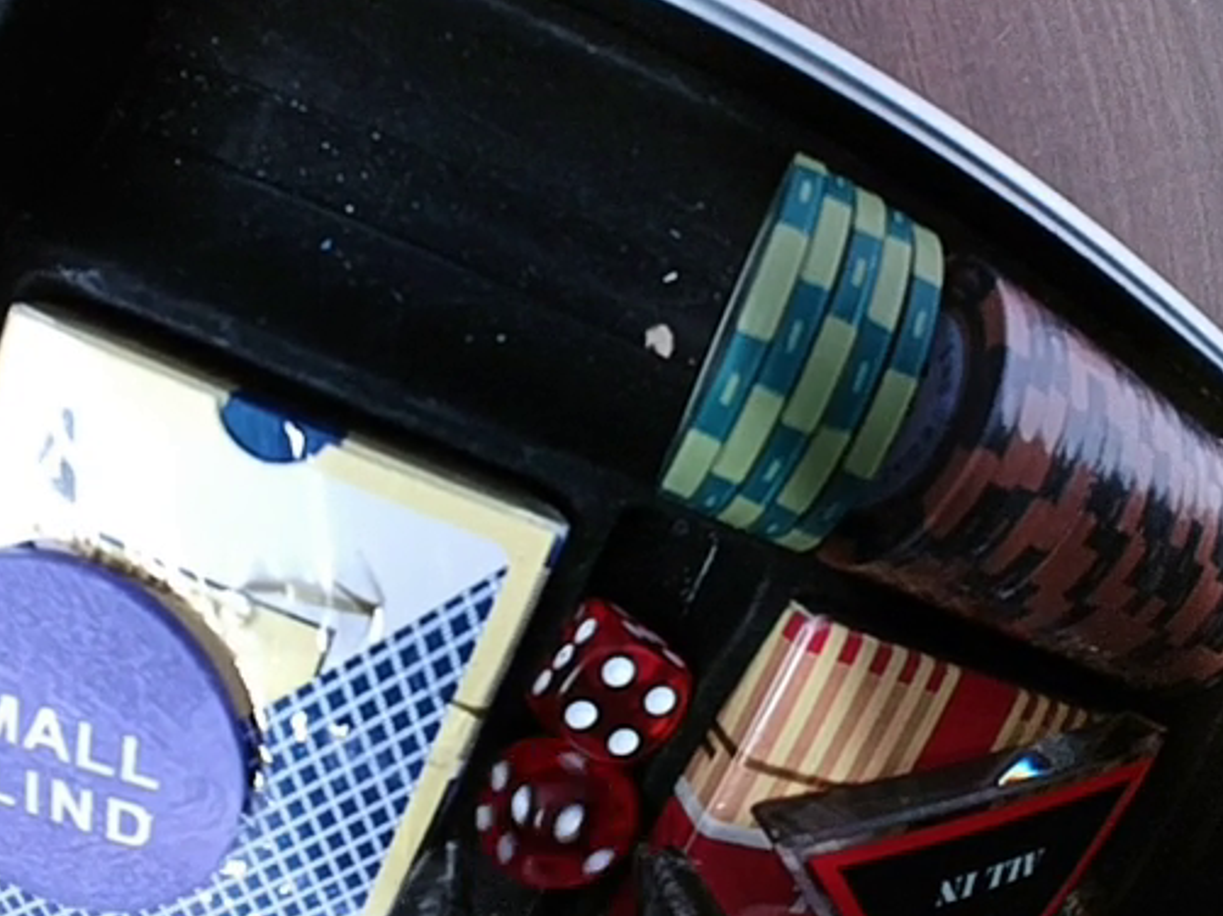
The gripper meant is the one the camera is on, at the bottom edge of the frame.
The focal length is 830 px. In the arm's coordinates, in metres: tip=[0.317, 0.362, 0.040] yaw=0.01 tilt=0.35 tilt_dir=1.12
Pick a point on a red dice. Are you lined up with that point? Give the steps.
Red dice: at (605, 685)
Spot straight below the gripper: (554, 874)
Gap right in the image ≈ 0.007 m
Gap up in the image ≈ 0.025 m
Image right, in the arm's axes = (cos(yaw), sin(yaw)) = (cos(0.01), sin(0.01)) = (1.000, 0.010)
Image up, in the arm's axes = (-sin(yaw), cos(yaw)) = (-0.010, 1.000)
Move = gap right × image right + gap up × image up = 0.007 × (1.000, 0.010) + 0.025 × (-0.010, 1.000) = (0.007, 0.025) m
Goal = tip + move = (0.317, 0.362) + (0.007, 0.025) = (0.324, 0.387) m
Length of the move = √(0.007² + 0.025²) = 0.026 m
Lined up (within 0.02 m)? 0.026 ≥ 0.02, so no
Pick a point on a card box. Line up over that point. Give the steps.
Card box: at (410, 666)
Spot straight below the gripper: (554, 874)
Gap right in the image ≈ -0.016 m
Gap up in the image ≈ 0.031 m
Image right, in the arm's axes = (cos(yaw), sin(yaw)) = (cos(0.01), sin(0.01)) = (1.000, 0.010)
Image up, in the arm's axes = (-sin(yaw), cos(yaw)) = (-0.010, 1.000)
Move = gap right × image right + gap up × image up = -0.016 × (1.000, 0.010) + 0.031 × (-0.010, 1.000) = (-0.016, 0.031) m
Goal = tip + move = (0.317, 0.362) + (-0.016, 0.031) = (0.301, 0.393) m
Length of the move = √((-0.016)² + 0.031²) = 0.035 m
Already lined up (within 0.02 m)? 0.035 ≥ 0.02, so no
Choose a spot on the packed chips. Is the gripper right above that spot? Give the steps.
Packed chips: at (1117, 507)
Spot straight below the gripper: (554, 874)
Gap right in the image ≈ 0.059 m
Gap up in the image ≈ 0.047 m
Image right, in the arm's axes = (cos(yaw), sin(yaw)) = (cos(0.01), sin(0.01)) = (1.000, 0.010)
Image up, in the arm's axes = (-sin(yaw), cos(yaw)) = (-0.010, 1.000)
Move = gap right × image right + gap up × image up = 0.059 × (1.000, 0.010) + 0.047 × (-0.010, 1.000) = (0.059, 0.048) m
Goal = tip + move = (0.317, 0.362) + (0.059, 0.048) = (0.376, 0.410) m
Length of the move = √(0.059² + 0.048²) = 0.076 m
Lined up (within 0.02 m)? 0.076 ≥ 0.02, so no
